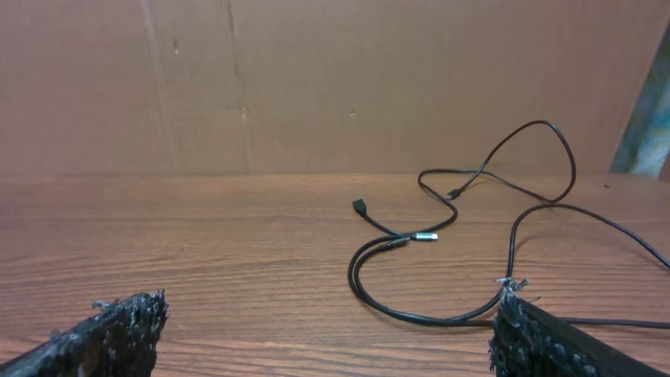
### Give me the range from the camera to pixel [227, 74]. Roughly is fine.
Depth: 22 inches.

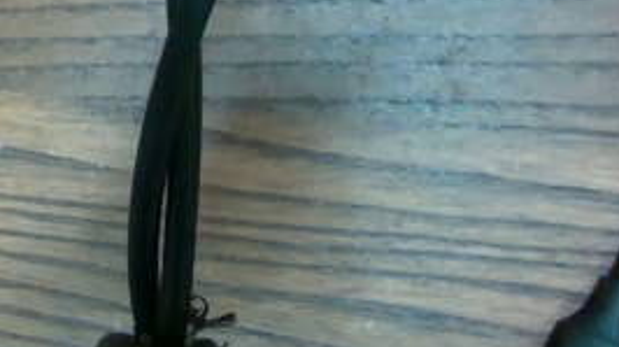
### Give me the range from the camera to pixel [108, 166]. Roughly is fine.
Depth: 7 inches.

